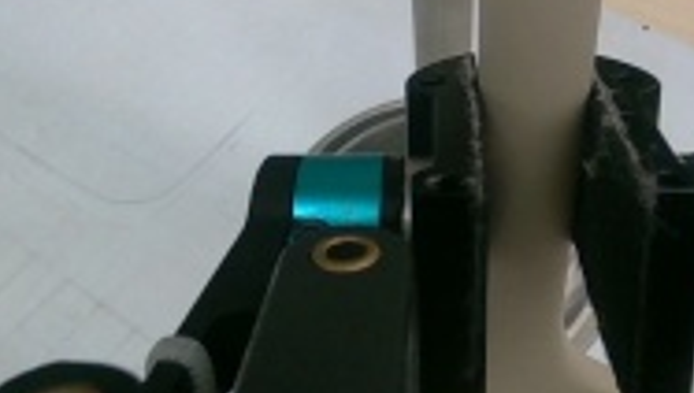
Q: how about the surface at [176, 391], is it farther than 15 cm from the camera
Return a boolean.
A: false
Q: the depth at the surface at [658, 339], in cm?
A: 8 cm
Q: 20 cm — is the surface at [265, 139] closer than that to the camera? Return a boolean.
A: false
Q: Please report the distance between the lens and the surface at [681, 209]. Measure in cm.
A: 8 cm
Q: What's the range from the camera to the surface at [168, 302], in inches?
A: 13 in
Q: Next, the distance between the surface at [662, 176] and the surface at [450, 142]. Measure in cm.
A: 2 cm
